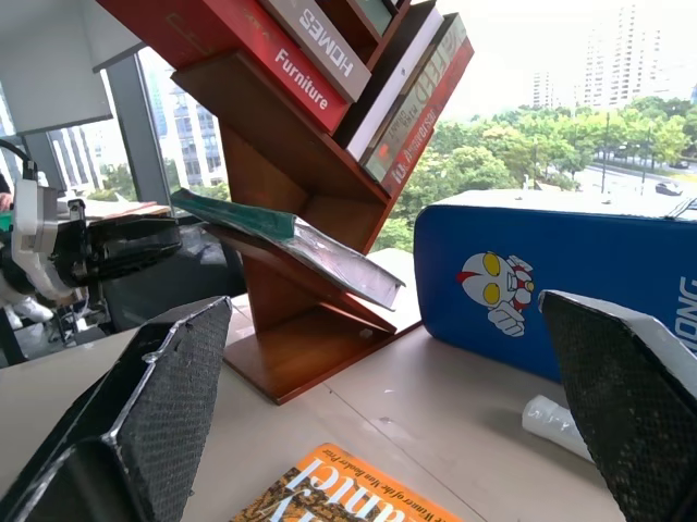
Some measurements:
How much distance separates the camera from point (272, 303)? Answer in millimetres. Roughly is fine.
582
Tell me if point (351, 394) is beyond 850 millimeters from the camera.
no
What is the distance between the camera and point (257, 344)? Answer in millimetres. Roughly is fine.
540
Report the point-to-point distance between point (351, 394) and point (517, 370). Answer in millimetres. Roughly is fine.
168
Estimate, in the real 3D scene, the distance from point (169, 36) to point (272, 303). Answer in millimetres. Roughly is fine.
336
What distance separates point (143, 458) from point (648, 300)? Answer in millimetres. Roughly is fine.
370
